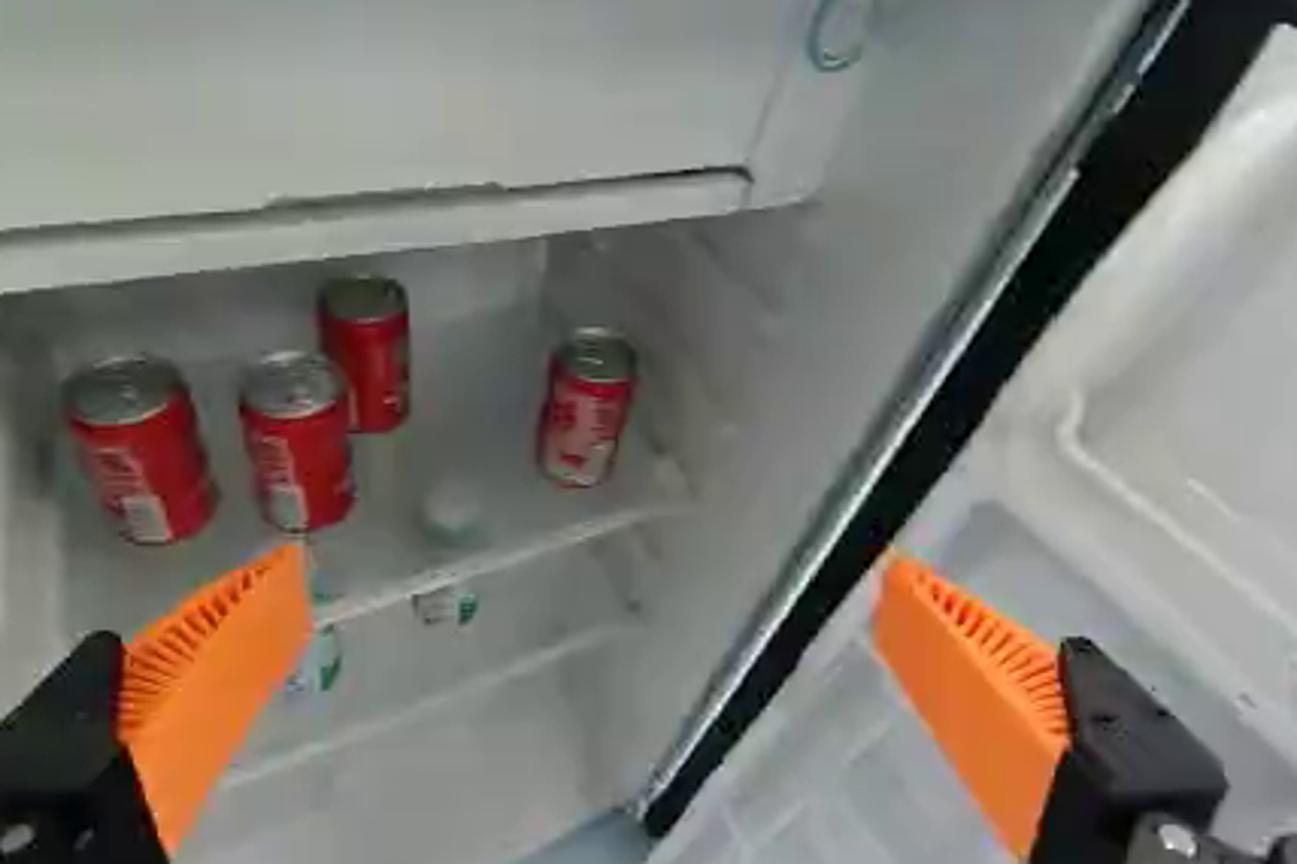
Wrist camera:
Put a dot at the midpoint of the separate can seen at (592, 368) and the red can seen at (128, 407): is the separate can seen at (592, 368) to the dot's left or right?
Right
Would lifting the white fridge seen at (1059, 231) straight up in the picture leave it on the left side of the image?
No
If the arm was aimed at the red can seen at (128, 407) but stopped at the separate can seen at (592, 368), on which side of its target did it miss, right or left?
Right
